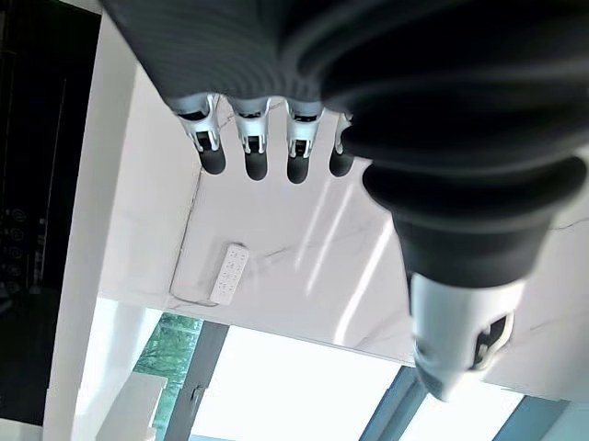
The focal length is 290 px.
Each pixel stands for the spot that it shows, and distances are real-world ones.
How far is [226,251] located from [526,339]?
1213 mm

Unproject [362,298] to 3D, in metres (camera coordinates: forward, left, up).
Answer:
(1.006, -0.220, -0.217)

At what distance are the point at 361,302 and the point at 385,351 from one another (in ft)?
0.834

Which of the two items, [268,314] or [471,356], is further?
[268,314]

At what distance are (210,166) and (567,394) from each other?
6.113 feet

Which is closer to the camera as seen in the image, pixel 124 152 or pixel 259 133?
pixel 259 133

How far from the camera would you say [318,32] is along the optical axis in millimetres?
51

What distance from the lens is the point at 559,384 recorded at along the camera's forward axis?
1.252 meters

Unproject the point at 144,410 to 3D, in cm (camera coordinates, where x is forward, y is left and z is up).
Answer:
(72.2, 38.9, -43.8)

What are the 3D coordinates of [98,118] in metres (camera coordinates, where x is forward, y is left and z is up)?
(0.268, 0.188, 0.110)

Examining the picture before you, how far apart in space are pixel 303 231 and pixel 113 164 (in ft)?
2.103

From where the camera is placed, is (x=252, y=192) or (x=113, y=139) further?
(x=252, y=192)

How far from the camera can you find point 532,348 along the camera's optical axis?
1155 mm

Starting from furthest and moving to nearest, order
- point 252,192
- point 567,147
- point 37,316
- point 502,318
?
point 252,192 → point 37,316 → point 502,318 → point 567,147

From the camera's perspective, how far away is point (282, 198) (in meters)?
0.848

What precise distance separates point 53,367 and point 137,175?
25.7 cm

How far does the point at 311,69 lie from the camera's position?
61 millimetres

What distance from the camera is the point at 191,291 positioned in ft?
2.972

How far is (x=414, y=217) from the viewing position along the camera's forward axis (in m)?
0.059

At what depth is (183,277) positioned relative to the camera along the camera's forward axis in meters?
0.886

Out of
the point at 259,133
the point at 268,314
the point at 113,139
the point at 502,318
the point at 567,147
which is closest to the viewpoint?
the point at 567,147

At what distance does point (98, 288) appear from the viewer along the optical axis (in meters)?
0.328

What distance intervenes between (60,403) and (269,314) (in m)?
0.646
